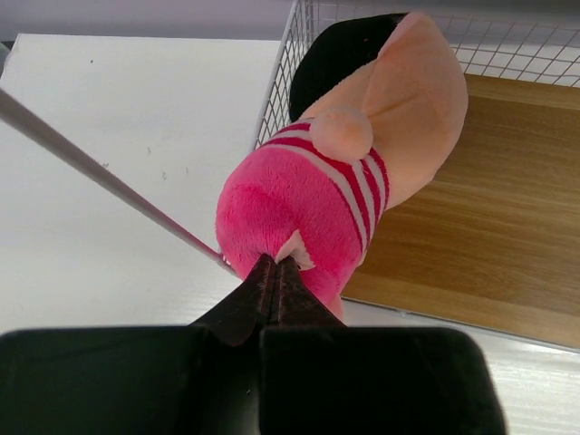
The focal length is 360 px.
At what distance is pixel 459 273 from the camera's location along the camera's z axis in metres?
0.232

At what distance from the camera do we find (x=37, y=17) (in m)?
0.329

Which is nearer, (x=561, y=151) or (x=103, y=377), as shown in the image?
(x=103, y=377)

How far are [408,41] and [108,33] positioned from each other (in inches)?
12.00

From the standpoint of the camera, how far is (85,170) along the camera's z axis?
8.1cm

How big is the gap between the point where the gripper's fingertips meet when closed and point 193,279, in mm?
134

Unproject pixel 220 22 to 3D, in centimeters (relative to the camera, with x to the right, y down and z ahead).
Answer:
(-6.3, -17.6, 30.9)

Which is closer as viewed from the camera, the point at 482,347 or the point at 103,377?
the point at 103,377

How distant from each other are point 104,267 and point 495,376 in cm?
28.6

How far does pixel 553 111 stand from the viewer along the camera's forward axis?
0.256 metres

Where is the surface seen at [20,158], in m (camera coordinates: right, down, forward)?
(-0.239, -0.057, 0.308)

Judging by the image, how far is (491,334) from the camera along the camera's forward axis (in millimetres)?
231

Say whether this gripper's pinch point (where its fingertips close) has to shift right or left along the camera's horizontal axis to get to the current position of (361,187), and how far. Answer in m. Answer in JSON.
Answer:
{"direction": "right", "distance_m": 0.034}

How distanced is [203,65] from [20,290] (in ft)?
0.781

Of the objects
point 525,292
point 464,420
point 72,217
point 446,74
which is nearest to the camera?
point 464,420

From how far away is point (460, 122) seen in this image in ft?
0.564

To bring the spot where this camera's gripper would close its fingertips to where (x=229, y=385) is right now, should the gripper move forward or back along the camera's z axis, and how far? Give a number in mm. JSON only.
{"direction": "back", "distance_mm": 97}

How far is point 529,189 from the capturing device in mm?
242

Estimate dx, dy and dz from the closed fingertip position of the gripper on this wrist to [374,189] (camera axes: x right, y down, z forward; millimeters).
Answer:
(41, -30, 2)

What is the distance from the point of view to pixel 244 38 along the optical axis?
0.319m

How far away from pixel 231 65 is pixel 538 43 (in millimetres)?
245

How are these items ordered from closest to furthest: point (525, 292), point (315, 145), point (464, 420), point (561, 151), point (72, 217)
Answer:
point (464, 420), point (315, 145), point (525, 292), point (561, 151), point (72, 217)

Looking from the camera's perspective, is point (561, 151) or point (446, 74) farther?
point (561, 151)

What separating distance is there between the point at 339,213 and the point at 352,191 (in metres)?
0.011

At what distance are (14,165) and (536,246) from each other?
1.366ft

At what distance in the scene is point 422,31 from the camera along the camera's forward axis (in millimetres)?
164

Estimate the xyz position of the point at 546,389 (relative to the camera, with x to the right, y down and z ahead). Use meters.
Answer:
(0.159, 0.104, 0.220)
